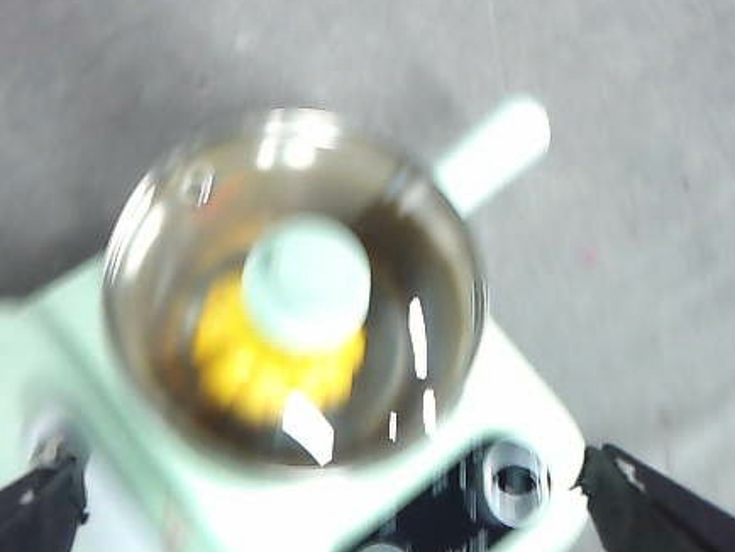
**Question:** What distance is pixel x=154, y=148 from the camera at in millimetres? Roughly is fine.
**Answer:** Close to 474 millimeters.

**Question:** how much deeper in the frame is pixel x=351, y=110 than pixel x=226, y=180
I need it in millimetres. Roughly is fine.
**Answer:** Pixel x=351, y=110 is farther by 187 millimeters.

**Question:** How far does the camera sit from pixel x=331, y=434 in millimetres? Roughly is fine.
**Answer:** That's 309 millimeters.

